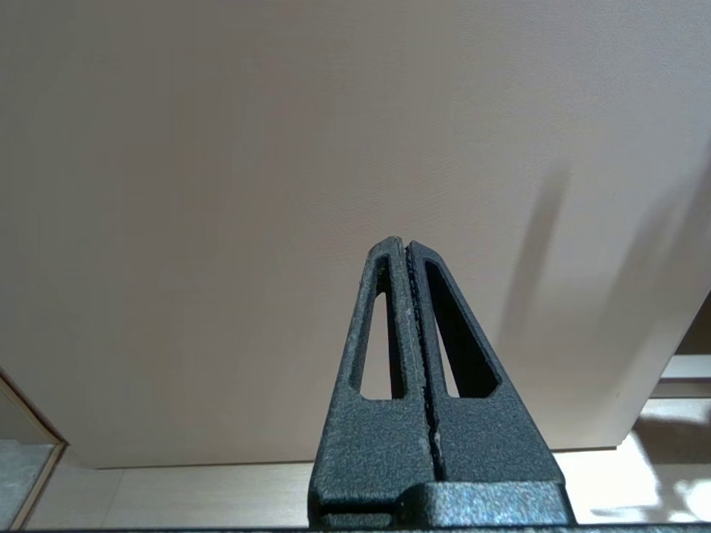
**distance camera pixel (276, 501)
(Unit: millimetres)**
803 millimeters.

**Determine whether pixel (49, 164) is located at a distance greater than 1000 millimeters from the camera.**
Nope.

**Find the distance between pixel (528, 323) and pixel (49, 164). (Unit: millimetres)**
567 millimeters.

